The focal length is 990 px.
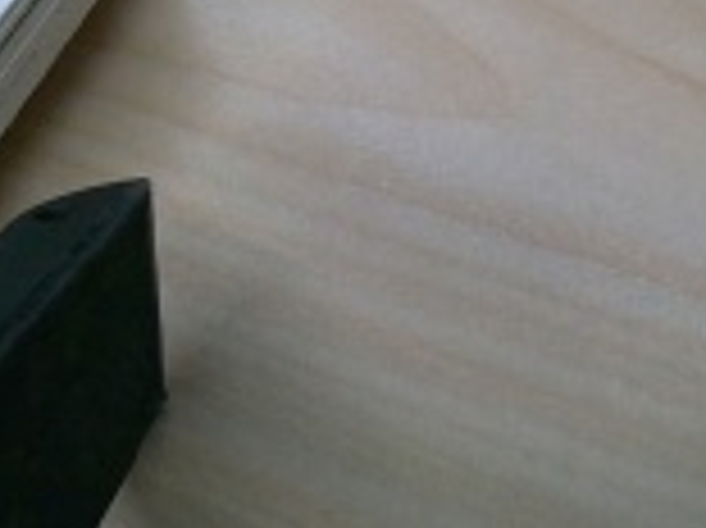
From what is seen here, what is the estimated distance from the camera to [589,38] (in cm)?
11.9

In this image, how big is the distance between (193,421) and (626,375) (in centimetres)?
4.4

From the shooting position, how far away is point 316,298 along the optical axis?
0.11 m

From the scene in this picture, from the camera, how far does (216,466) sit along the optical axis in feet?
0.34

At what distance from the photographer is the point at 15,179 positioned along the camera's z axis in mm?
118

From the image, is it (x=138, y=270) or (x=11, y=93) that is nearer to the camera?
(x=138, y=270)

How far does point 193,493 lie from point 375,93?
5.0cm

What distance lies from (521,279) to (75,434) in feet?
0.17

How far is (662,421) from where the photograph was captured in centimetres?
10.0

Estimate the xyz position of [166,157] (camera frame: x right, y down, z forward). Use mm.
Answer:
(-21, -13, 117)

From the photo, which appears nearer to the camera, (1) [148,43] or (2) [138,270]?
(2) [138,270]

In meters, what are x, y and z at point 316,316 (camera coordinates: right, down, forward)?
(-0.004, 0.005, 0.108)

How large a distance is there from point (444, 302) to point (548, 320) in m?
0.01

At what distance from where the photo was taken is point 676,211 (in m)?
0.11

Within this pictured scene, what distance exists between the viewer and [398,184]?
11.3 centimetres

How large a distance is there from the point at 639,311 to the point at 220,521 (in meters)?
0.05

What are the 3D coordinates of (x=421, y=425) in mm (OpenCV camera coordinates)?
(7, 16, 102)

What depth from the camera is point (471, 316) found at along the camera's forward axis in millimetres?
106

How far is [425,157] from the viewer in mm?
114

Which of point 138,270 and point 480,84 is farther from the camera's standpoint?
point 480,84

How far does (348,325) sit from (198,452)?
0.02 metres
